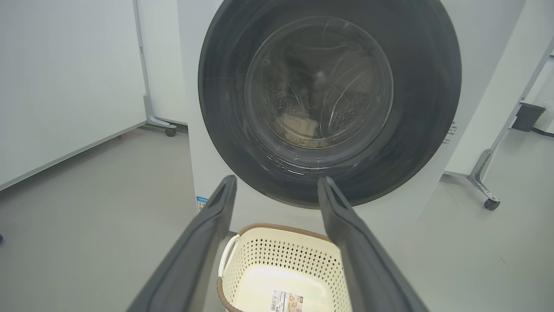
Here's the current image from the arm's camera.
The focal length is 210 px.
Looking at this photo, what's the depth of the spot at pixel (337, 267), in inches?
About 20.6 inches.
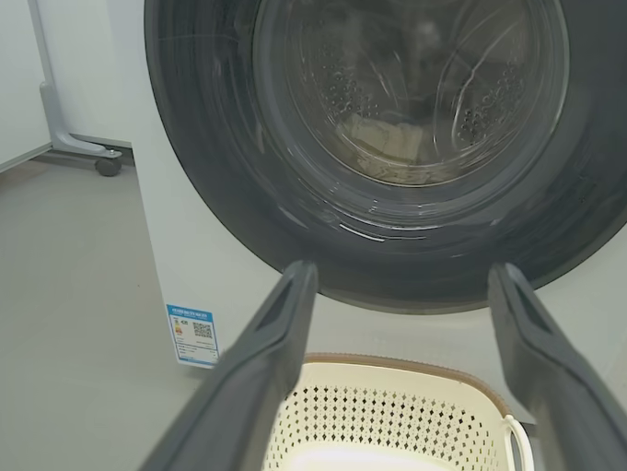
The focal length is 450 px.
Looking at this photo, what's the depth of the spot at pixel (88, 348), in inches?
About 31.5 inches.
